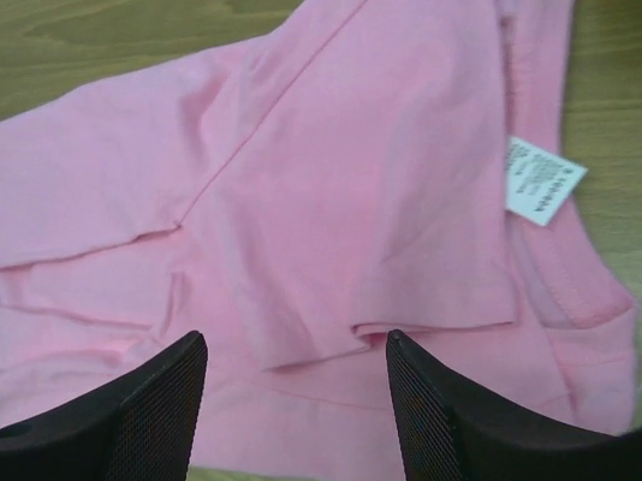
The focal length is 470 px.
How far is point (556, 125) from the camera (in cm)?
22.0
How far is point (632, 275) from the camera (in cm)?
20.2
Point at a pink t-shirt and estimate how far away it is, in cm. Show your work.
Position in the image: (286, 194)
Opposite edges: (280, 27), (280, 475)
Span in pixels = 475 - 27 = 448 px
Real span ≈ 25.0 cm
Distance = focal length · real span / span in pixels = 470 · 25.0 / 448 = 26.2 cm
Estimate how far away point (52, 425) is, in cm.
7.9
